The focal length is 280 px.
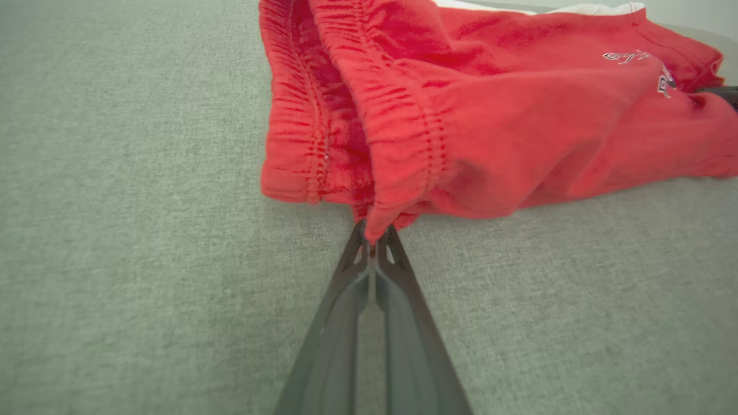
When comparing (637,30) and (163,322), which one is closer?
(163,322)

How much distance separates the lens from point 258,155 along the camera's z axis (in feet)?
0.39

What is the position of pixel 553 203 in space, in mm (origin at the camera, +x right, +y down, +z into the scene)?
(81, 2, 120)

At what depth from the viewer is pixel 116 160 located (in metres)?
0.11

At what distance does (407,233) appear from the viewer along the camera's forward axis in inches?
4.22

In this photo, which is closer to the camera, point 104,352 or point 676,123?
point 104,352

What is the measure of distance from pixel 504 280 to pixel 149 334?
12.0 cm

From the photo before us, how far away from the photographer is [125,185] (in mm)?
107

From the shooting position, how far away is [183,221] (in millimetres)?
102

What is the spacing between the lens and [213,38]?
165 mm

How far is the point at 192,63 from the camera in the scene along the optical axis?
5.89 inches

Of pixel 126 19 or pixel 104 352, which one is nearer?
pixel 104 352

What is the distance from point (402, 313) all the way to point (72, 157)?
14.6 cm

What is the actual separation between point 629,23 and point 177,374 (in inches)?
13.57

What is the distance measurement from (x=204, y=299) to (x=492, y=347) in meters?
0.10

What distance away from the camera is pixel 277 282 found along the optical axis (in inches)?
3.72

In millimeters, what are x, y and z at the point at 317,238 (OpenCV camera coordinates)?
(-18, 15, 103)
